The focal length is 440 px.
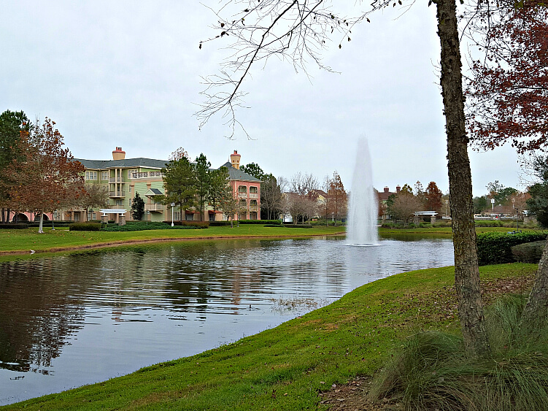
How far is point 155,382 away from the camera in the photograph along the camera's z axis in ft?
20.5

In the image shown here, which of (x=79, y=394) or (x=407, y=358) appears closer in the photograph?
(x=407, y=358)

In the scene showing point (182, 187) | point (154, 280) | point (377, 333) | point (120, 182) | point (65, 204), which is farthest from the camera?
point (120, 182)

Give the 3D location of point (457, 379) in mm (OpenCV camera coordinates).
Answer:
(1602, 1514, 3866)

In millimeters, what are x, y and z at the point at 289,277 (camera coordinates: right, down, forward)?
(631, 2997, 18362)

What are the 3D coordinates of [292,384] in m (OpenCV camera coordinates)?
(0.22, 2.08, 5.16)

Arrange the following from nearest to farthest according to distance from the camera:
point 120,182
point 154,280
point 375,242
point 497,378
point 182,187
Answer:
point 497,378, point 154,280, point 375,242, point 182,187, point 120,182

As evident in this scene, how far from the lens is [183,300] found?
44.2 ft

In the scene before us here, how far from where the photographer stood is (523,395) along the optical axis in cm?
353

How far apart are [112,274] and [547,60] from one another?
55.7 ft

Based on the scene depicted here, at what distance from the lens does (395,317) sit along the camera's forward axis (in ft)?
27.7

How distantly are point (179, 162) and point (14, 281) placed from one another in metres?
41.1

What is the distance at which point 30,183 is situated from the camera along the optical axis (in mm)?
40310

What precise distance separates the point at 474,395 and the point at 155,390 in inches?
157

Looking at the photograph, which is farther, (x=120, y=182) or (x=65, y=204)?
(x=120, y=182)

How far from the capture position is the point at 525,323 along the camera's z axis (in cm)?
479

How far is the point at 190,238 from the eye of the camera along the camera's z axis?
1722 inches

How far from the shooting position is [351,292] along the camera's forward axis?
1364cm

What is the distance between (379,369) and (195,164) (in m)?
58.7

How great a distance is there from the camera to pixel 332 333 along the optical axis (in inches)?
305

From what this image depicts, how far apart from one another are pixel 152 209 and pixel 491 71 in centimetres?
6323

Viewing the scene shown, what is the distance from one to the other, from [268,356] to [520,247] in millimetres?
12691

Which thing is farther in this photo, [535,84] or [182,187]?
[182,187]
